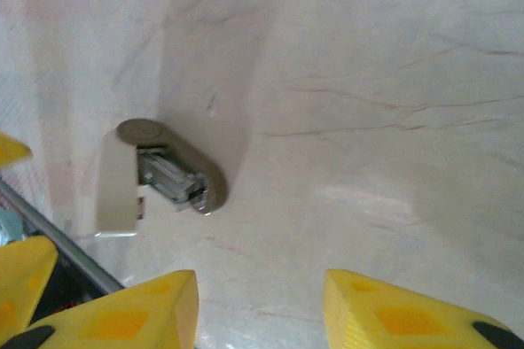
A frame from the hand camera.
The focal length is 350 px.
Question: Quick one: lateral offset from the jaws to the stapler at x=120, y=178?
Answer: left by 0.058m

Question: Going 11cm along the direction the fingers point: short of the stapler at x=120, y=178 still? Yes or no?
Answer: no

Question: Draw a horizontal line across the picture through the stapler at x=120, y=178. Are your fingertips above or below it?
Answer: below

